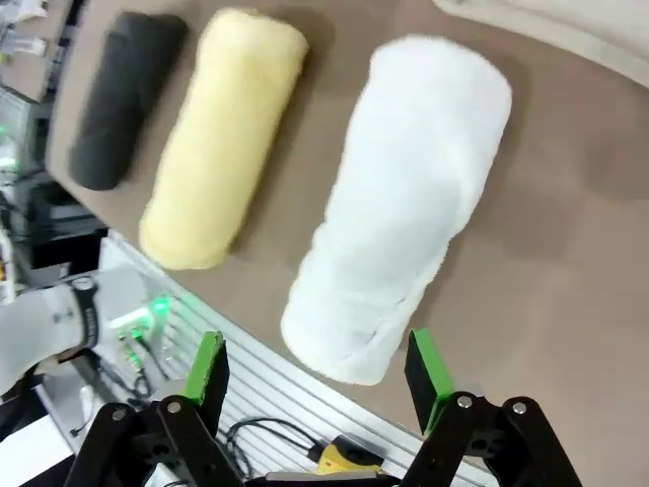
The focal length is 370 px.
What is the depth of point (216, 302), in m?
0.348
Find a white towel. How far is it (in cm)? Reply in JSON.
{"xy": [431, 112], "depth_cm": 16.2}
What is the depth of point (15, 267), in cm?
125.3
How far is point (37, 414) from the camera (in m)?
0.676
